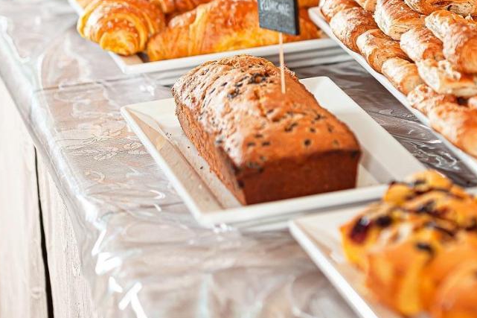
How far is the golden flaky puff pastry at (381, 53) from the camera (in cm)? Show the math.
Opposite edges: (358, 35), (381, 72)
Physical size ≈ 4.3 cm
Size in pixels = √((381 − 358)² + (72 − 35)²) = 44 px
Focal length ≈ 2100 px
Distance = focal length × physical size ÷ size in pixels = 2100 × 4.3 ÷ 44 = 205.2 cm
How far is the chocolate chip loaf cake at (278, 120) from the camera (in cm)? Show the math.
Opposite edges: (207, 62), (328, 193)
Physical size ≈ 16.3 cm
Size in pixels = √((328 − 207)² + (193 − 62)²) = 178 px
Distance = focal length × physical size ÷ size in pixels = 2100 × 16.3 ÷ 178 = 192.3 cm
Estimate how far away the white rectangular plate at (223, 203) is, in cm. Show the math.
Opposite edges: (121, 111), (425, 168)
Physical size ≈ 28.9 cm
Size in pixels = √((425 − 121)² + (168 − 111)²) = 309 px
Distance = focal length × physical size ÷ size in pixels = 2100 × 28.9 ÷ 309 = 196.4 cm
